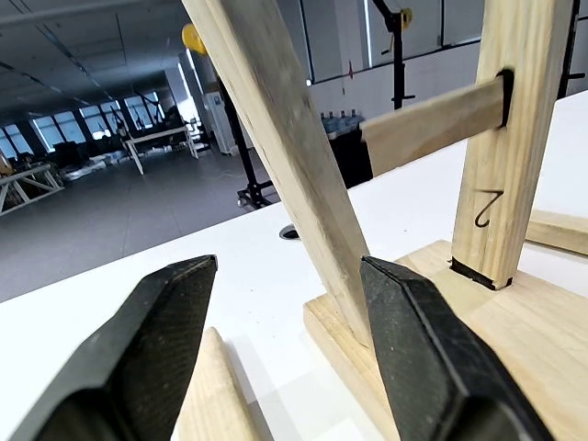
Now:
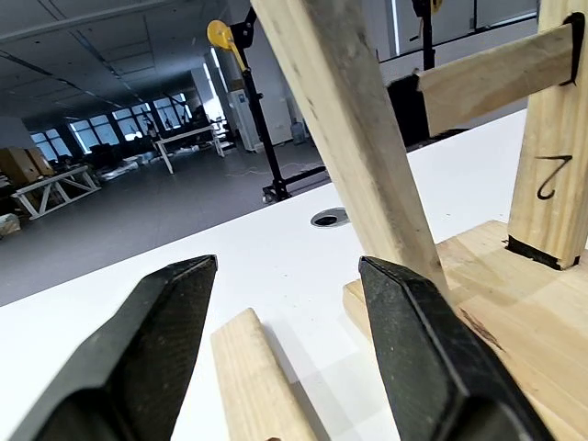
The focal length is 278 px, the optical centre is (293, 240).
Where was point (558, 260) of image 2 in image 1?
[493, 281]
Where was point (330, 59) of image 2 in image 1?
[275, 119]
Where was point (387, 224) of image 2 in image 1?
[334, 259]
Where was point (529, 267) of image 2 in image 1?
[468, 287]
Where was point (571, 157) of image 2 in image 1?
[502, 192]
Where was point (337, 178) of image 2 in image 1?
[291, 214]
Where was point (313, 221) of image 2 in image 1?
[281, 234]
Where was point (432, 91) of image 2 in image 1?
[375, 140]
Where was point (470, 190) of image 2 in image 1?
[427, 208]
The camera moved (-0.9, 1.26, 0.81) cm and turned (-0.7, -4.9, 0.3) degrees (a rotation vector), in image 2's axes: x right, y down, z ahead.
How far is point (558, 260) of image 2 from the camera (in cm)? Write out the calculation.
In image 1: (493, 281)
Lens distortion: small
Without the rotation = (493, 281) rotated by (0.7, 4.9, -0.3) degrees = (531, 279)
Shift in x = 531 - 558 = -27 px
Pixels from centre = 531 - 293 = 238 px
Depth = (focal length * move right - pixels from centre * move ahead) / shift = (278 * (-0.9) - 238 * 0.81) / (-27) = (-250.2 - 192.78) / (-27) = -442.98 / (-27) = 16.4 cm
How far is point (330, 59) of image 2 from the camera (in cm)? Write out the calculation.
In image 1: (275, 119)
Lens distortion: small
Without the rotation = (275, 119) rotated by (0.7, 4.9, -0.3) degrees = (298, 115)
Shift in y = 115 - 59 = 56 px
Pixels from centre = 115 - 240 = -125 px
Depth = (focal length * move down - pixels from centre * move ahead) / shift = (278 * 1.26 - (-125) * 0.81) / 56 = (350.28 - (-101.25)) / 56 = 451.53 / 56 = 8.1 cm
